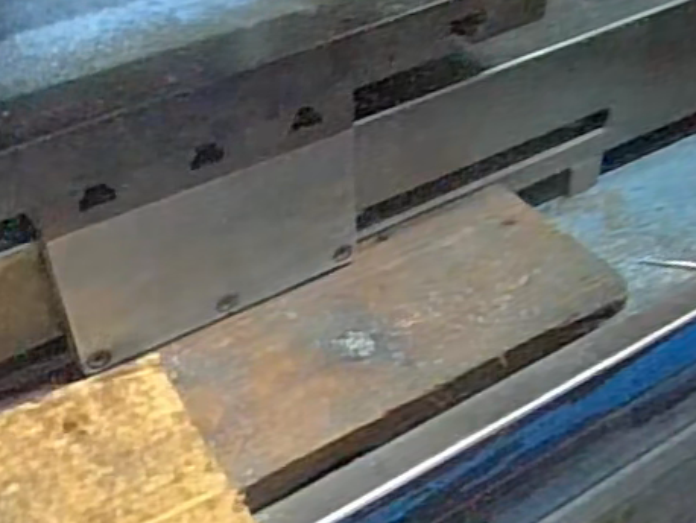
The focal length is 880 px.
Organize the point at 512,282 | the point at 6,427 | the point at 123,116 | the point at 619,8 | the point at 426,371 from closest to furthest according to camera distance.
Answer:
1. the point at 123,116
2. the point at 6,427
3. the point at 426,371
4. the point at 512,282
5. the point at 619,8

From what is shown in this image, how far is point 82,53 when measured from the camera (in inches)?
17.38

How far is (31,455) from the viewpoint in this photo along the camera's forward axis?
431mm

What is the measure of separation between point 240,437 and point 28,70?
0.706 feet

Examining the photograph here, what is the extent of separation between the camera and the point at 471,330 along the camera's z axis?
516 mm

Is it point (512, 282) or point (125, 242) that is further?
point (512, 282)

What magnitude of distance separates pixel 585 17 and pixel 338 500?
390mm

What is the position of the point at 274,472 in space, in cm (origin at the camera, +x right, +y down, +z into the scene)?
(-3.7, 10.4, 43.9)

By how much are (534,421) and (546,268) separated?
0.12 m

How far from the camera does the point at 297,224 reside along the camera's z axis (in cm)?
51.0

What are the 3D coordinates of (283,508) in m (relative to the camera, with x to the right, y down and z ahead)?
(-0.031, 0.114, 0.414)

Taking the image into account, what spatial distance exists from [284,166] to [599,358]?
19.9cm

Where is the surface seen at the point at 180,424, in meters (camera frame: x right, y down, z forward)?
(-0.087, 0.084, 0.450)

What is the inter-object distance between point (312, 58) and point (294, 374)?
0.559 ft

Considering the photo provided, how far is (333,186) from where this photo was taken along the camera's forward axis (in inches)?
20.12

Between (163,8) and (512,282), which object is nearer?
(163,8)

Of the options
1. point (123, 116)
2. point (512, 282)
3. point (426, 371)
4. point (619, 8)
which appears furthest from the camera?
point (619, 8)

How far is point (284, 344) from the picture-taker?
0.50 metres

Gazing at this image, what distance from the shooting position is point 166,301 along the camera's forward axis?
47.8 centimetres

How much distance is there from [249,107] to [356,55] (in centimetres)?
6.7

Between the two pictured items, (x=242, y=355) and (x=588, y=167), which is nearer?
(x=242, y=355)

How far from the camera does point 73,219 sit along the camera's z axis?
413 millimetres

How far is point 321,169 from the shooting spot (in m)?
0.49
